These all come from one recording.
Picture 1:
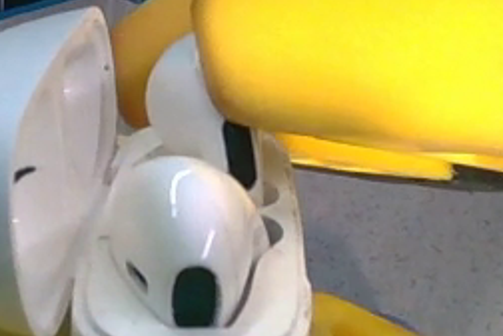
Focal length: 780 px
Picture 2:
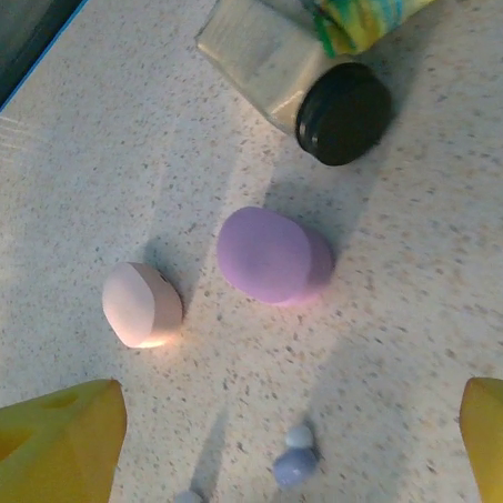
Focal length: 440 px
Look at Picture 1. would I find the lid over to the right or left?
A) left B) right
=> A
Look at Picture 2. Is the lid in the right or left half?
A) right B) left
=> A
